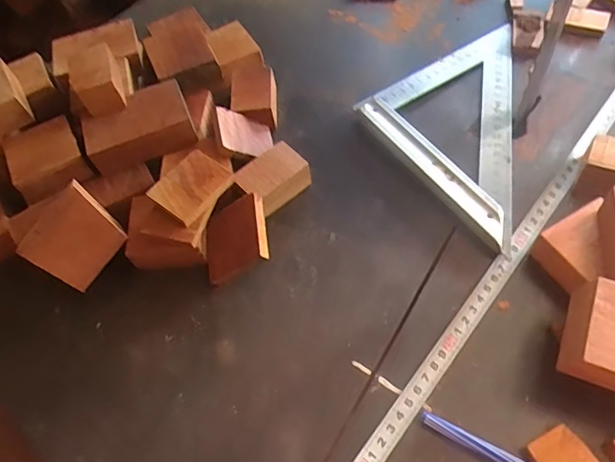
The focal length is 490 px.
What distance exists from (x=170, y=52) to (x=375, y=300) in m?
0.280

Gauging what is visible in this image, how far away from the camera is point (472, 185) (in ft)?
1.252

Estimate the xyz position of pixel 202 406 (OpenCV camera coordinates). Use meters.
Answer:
(-0.072, 0.120, 0.332)

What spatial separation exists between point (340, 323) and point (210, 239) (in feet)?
0.392

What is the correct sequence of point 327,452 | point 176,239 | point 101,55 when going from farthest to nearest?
point 101,55
point 176,239
point 327,452

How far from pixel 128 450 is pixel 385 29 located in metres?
0.445

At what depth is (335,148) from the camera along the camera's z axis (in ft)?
1.419

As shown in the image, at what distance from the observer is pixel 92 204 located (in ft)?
1.145

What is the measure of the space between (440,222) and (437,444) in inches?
6.34

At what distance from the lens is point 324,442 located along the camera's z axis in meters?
0.310

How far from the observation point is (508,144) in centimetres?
40.8

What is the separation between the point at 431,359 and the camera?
326 millimetres

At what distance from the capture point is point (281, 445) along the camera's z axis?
1.027ft

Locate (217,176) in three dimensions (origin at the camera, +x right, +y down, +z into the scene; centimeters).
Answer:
(-6.9, -4.2, 37.5)

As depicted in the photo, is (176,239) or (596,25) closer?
(176,239)

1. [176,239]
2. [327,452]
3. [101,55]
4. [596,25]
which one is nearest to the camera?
[327,452]

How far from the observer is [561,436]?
11.38 inches

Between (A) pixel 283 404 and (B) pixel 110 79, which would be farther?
(B) pixel 110 79

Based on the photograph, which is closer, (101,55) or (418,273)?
(418,273)

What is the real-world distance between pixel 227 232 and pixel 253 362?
0.100 metres

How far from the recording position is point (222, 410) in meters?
0.328

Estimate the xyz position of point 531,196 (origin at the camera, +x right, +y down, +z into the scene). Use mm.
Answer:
(176, -27, 383)

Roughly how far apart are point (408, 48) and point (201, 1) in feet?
0.811
